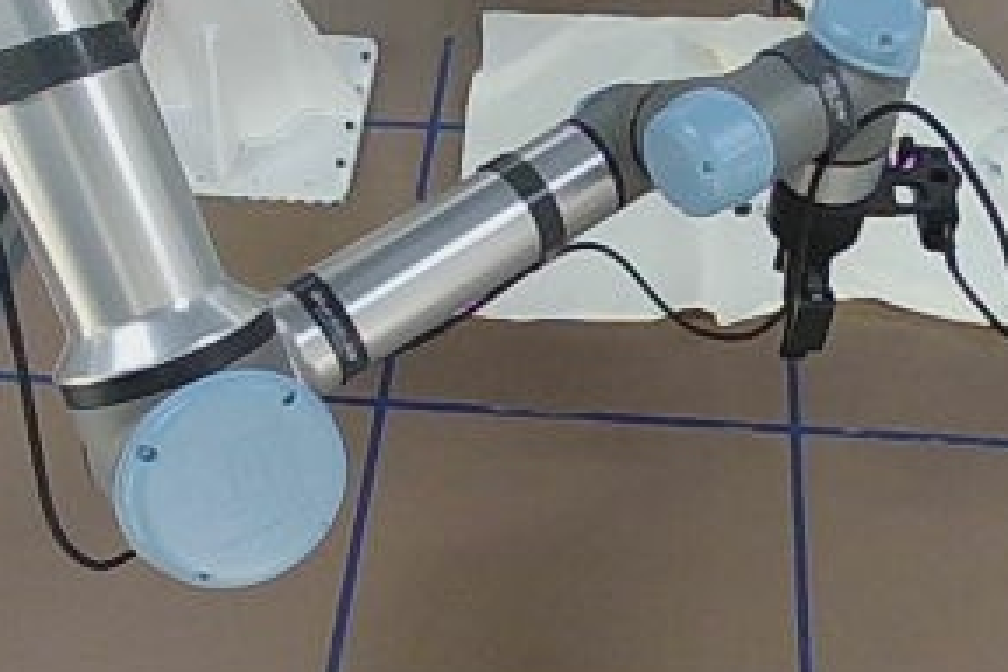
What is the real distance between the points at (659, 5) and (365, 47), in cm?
37.4
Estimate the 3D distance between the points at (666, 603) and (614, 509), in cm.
10.7
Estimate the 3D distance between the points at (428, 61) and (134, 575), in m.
0.74
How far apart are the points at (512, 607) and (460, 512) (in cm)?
11.2
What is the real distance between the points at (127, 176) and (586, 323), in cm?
72.8
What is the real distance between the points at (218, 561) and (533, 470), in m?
0.57
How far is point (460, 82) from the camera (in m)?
1.52
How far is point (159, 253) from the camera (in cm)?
63.4
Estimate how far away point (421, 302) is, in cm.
84.8
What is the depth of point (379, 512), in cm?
118.5
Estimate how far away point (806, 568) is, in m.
1.15
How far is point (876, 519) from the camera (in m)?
1.18
